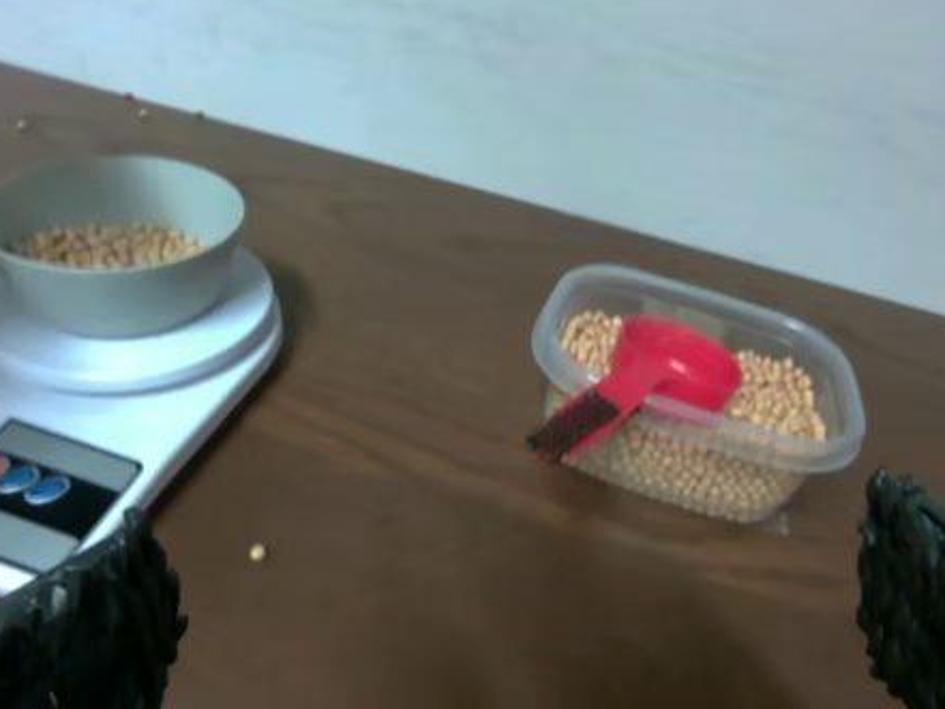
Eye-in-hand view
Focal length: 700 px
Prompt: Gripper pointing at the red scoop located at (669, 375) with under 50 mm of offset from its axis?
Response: no

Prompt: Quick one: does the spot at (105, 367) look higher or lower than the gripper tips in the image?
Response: higher

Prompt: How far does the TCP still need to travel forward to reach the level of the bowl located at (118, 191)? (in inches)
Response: 12.0 in

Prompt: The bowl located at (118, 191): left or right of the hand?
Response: left

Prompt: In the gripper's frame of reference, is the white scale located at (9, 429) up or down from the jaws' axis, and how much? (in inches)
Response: down by 3.7 in

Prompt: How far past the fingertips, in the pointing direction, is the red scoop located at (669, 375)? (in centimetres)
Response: 21.7 cm

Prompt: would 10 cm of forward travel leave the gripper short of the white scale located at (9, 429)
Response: yes

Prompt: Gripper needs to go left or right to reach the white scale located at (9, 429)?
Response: left

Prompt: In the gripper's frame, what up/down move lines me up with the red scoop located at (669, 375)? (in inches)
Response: down by 3.5 in

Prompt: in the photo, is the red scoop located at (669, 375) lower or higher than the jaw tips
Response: higher

